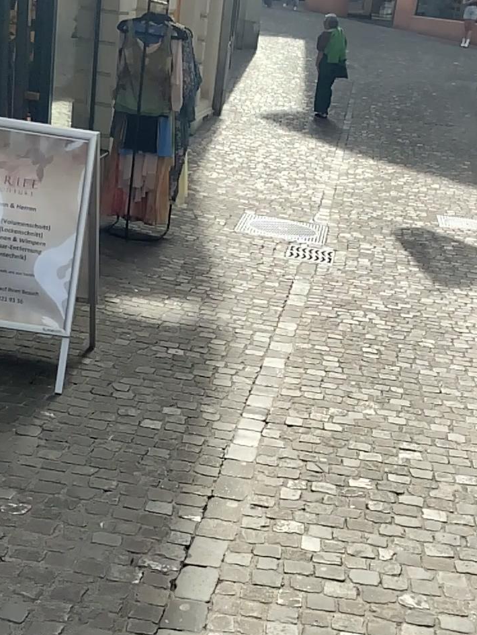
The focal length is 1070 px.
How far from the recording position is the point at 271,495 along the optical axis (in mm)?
3914

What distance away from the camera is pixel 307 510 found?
3823 millimetres

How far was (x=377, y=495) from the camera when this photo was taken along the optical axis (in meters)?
4.01

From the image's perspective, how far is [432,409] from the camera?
16.2ft

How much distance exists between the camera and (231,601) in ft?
10.3

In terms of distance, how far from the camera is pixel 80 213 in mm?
4872

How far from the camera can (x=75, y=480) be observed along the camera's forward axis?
380cm

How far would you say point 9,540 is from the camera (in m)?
3.29
